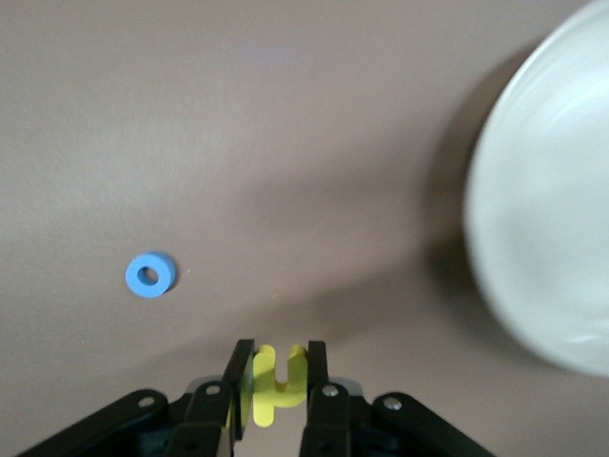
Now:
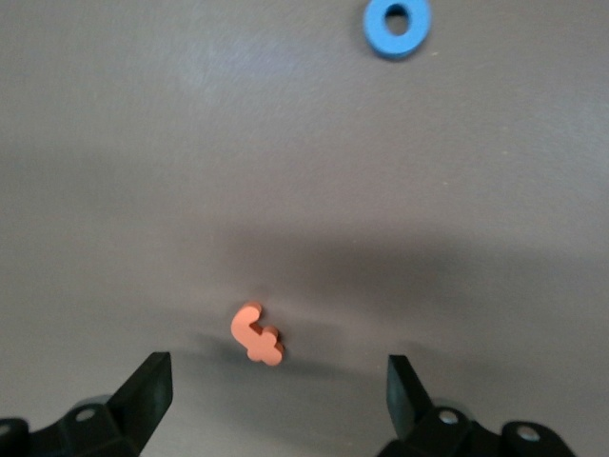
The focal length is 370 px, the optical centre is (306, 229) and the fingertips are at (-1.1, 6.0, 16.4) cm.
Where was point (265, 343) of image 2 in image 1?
out of view
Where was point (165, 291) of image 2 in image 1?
out of view
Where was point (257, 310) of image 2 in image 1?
out of view
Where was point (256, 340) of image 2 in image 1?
out of view
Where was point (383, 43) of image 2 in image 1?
[143, 292]
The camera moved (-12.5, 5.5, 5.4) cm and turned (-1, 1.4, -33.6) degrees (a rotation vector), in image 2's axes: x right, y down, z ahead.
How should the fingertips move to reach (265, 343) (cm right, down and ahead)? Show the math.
Same point in image 1: out of view, so can't triangulate
Estimated depth ≈ 17.2 cm
Right of the camera = (x − centre x) × depth ÷ focal length = (265 − 306) × 17.2 ÷ 370 = -1.9 cm
Down from the camera = (y − centre y) × depth ÷ focal length = (343 − 229) × 17.2 ÷ 370 = 5.3 cm
Offset = (right, down, depth) − fingertips = (-1.9, 5.3, 17.2) − (-1.1, 6.0, 16.4) = (-0.8, -0.7, 0.8) cm
Between the fingers? maybe
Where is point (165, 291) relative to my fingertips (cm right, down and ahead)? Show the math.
Same point in image 1: out of view, so can't triangulate
Estimated depth ≈ 17.8 cm
Right of the camera = (x − centre x) × depth ÷ focal length = (165 − 306) × 17.8 ÷ 370 = -6.8 cm
Down from the camera = (y − centre y) × depth ÷ focal length = (291 − 229) × 17.8 ÷ 370 = 3.0 cm
Offset = (right, down, depth) − fingertips = (-6.8, 3.0, 17.8) − (-1.1, 6.0, 16.4) = (-5.7, -3.0, 1.4) cm
Between the fingers? no
